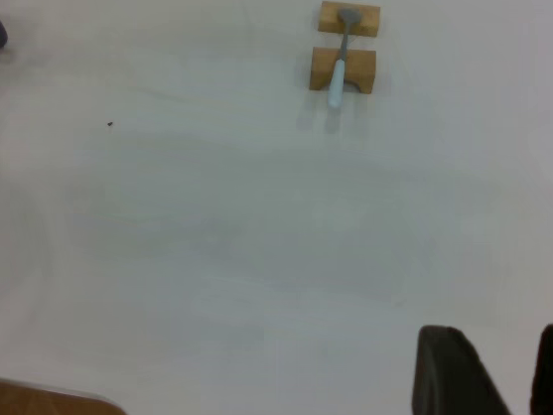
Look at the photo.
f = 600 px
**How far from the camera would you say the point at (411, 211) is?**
Roughly 519 mm

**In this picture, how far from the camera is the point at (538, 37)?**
Roughly 624 mm

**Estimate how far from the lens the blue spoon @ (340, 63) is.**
Roughly 550 mm

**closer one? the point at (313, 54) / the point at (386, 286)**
The point at (386, 286)

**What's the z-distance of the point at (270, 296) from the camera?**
Roughly 478 mm

